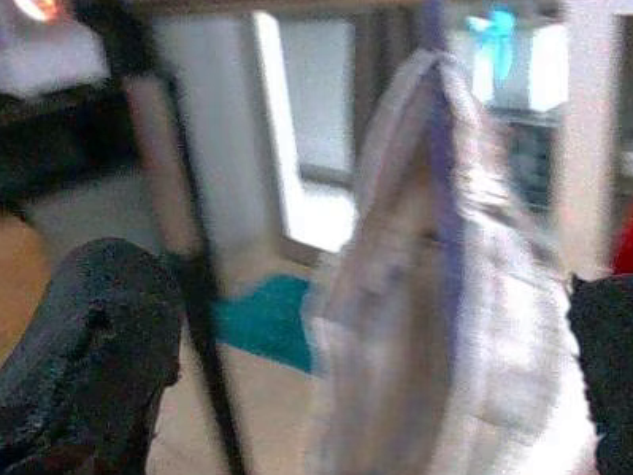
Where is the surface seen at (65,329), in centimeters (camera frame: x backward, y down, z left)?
(-7.5, 1.1, 2.9)

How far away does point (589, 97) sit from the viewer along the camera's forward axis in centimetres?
75.6

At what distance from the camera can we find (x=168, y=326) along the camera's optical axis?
0.090 m

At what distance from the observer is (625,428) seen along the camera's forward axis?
8.4 cm

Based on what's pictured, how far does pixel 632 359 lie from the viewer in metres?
0.086

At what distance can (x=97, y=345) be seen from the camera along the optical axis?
0.073 m

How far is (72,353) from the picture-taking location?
0.071 meters

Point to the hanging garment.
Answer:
(457, 335)

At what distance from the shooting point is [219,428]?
0.546 m

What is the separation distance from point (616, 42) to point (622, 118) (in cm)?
9.5

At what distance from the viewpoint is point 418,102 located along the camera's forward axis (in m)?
0.268

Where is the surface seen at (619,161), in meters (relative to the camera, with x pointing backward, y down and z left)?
(-0.789, -0.095, -0.377)
